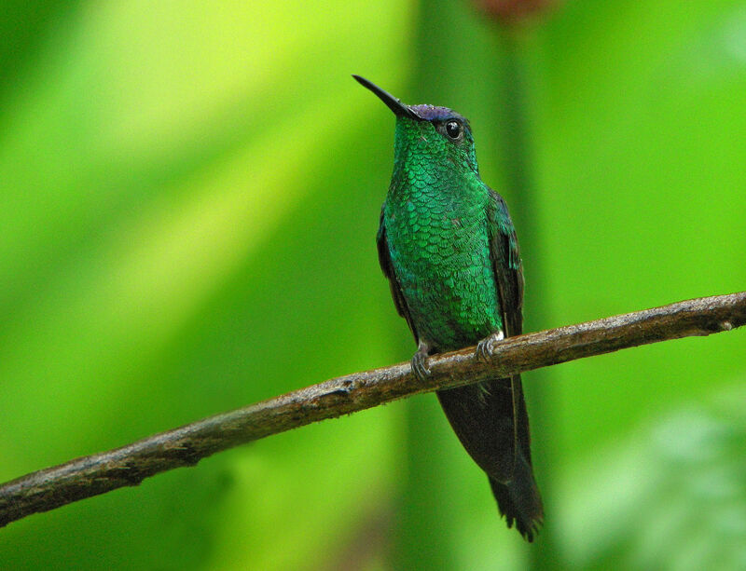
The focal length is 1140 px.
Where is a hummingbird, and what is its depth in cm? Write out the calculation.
Location: (461, 288)
Opposite edges: (412, 105), (524, 537)
Size in the image = sqrt((524 - 412)**2 + (537 - 105)**2) = 446 px
Actual size ~ 8.8 cm
Distance from the camera = focal length * actual size / size in the image = 1140 * 8.8 / 446 = 22.5 cm
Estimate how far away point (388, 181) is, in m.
0.232
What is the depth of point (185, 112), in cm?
22.6
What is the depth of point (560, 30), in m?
0.218
